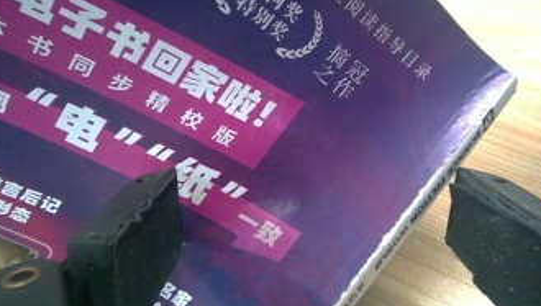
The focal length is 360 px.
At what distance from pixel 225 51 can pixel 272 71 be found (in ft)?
0.045

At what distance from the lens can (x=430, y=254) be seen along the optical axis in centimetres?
14.2

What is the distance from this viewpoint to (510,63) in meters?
0.201

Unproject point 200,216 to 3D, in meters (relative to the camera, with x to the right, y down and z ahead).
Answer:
(-0.020, 0.018, 0.101)

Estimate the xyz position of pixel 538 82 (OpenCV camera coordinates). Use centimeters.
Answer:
(14.4, -3.8, 18.6)

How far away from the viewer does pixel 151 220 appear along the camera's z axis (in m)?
0.070

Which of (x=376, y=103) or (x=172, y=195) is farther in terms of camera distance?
(x=376, y=103)

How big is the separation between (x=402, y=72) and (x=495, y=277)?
2.48 inches

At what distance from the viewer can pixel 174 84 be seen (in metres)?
0.094

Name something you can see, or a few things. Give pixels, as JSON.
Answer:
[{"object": "purple cover", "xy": [182, 135]}]

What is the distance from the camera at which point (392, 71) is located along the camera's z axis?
10.6cm

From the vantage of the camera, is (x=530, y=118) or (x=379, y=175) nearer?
(x=379, y=175)

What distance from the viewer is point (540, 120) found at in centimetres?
17.0

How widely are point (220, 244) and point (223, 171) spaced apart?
2.2cm

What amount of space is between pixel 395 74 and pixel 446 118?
2.0 cm

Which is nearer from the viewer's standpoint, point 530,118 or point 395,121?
point 395,121

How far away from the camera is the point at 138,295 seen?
6.5 centimetres

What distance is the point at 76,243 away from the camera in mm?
56
